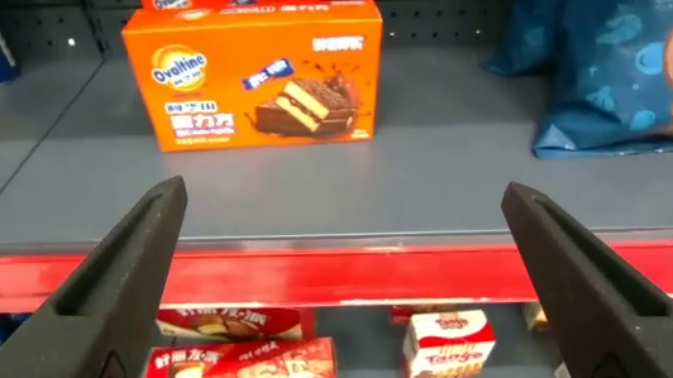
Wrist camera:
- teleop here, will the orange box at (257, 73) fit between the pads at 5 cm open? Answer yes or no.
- no
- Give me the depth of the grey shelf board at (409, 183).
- 29.2 cm
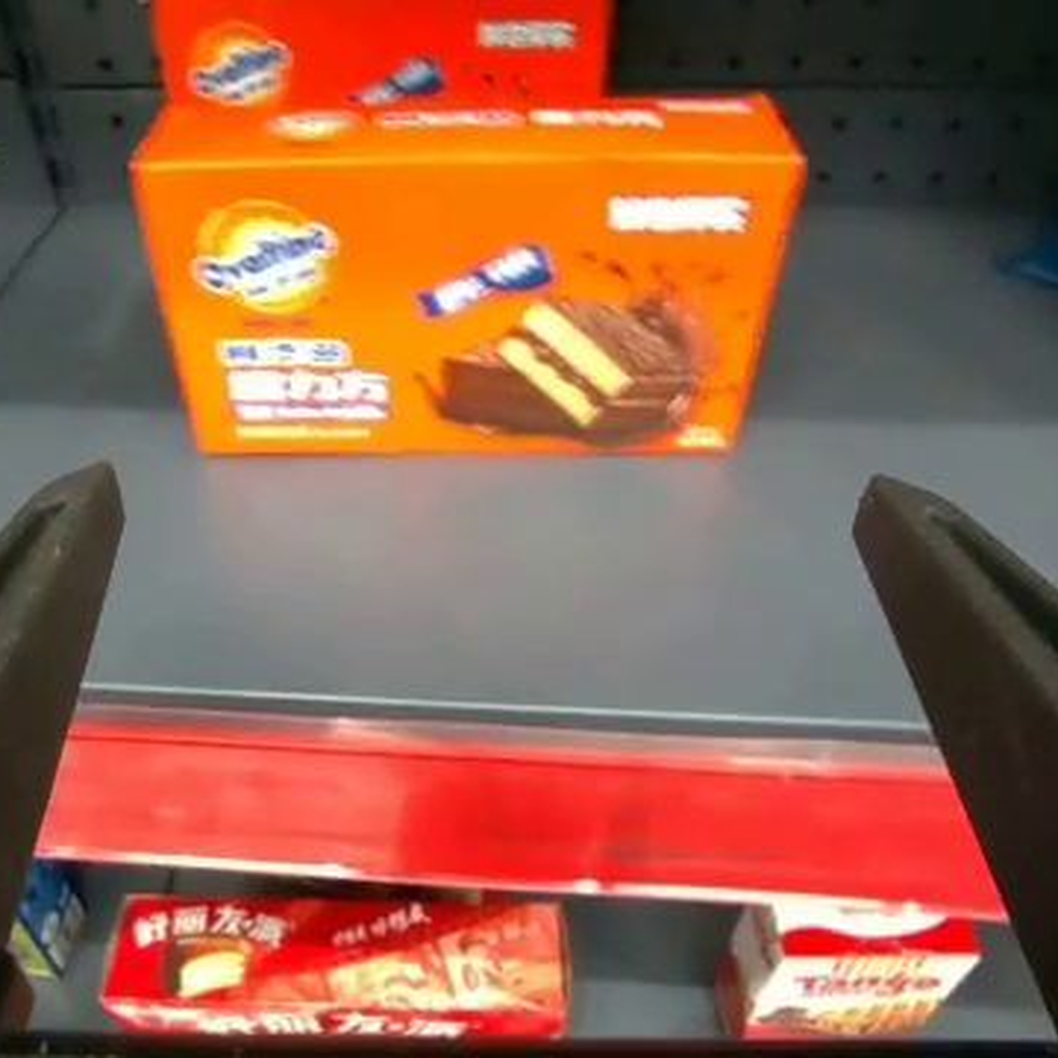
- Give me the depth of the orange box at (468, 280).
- 26.1 cm
